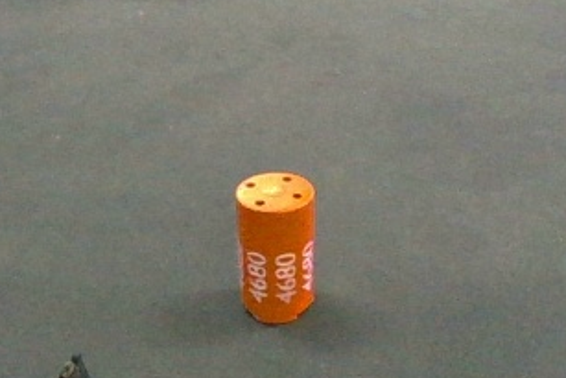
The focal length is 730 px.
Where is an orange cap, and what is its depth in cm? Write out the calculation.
Position in the image: (277, 201)
Endpoints: (275, 172), (275, 323)
Apparent span = 323 - 172 = 151 px
Real span: about 9.1 cm
Depth = focal length * real span / apparent span = 730 * 9.1 / 151 = 44.0 cm
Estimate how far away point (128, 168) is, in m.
0.62
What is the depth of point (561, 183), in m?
0.61
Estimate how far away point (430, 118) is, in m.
0.72
